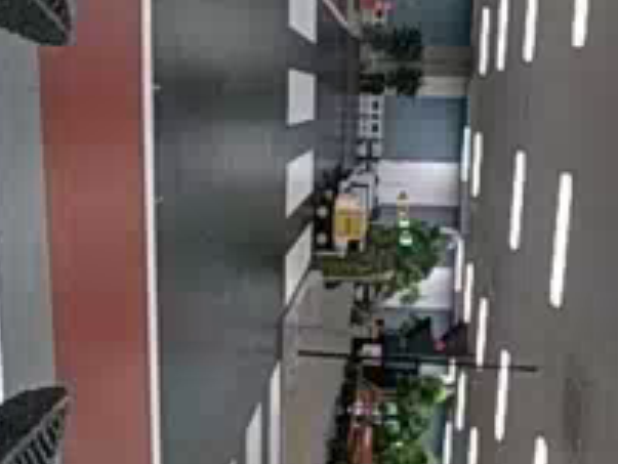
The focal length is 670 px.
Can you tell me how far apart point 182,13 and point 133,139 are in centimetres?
89.0

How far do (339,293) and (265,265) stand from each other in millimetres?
4582

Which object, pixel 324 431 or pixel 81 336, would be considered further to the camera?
pixel 324 431

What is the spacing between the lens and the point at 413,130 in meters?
14.768

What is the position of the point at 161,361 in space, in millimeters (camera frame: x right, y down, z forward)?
(-727, 639, 3353)

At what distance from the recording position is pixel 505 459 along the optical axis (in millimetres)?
8350

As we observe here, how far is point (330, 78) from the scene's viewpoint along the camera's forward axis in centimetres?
973.5

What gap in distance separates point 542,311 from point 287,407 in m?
2.862

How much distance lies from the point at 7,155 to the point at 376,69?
1329.3 centimetres

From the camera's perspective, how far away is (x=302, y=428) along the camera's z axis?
8175mm

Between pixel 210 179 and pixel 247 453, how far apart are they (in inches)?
96.06

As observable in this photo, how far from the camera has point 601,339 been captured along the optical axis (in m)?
5.042

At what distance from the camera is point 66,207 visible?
7.788 feet

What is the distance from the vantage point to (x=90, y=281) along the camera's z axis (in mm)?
2608

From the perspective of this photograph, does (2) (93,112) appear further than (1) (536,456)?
No

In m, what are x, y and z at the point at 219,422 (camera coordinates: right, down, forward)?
(-0.586, 1.265, 4.483)

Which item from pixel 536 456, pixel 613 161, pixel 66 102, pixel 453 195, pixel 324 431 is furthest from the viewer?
pixel 453 195

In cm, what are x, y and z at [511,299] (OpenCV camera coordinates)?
(264.7, 87.7, 858.9)

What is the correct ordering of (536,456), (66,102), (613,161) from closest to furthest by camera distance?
(66,102) < (613,161) < (536,456)

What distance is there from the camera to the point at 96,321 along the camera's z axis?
8.819 ft

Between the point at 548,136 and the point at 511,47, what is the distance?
9.781 feet

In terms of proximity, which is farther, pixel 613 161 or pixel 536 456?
pixel 536 456

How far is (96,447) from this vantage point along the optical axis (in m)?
2.729
